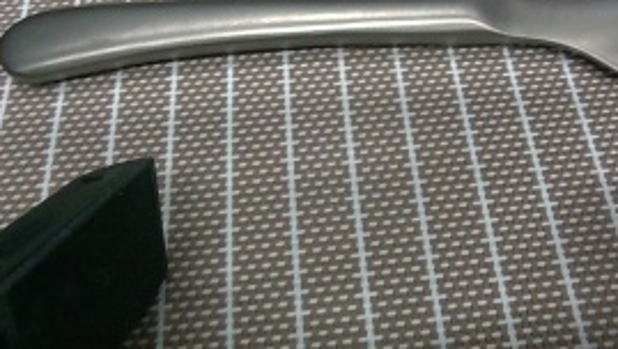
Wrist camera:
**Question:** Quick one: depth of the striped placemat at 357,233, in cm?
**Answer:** In camera coordinates, the striped placemat at 357,233 has a depth of 10 cm.

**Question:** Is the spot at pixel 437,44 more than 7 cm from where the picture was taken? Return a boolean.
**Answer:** True

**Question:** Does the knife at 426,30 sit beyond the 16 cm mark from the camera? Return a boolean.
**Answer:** False

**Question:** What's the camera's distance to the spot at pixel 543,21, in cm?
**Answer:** Measured from the camera, the spot at pixel 543,21 is 11 cm away.

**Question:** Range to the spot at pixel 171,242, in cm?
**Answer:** Measured from the camera, the spot at pixel 171,242 is 10 cm away.

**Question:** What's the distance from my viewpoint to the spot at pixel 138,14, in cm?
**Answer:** The camera is separated from the spot at pixel 138,14 by 12 cm.

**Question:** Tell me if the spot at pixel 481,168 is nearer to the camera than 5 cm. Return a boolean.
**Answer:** False

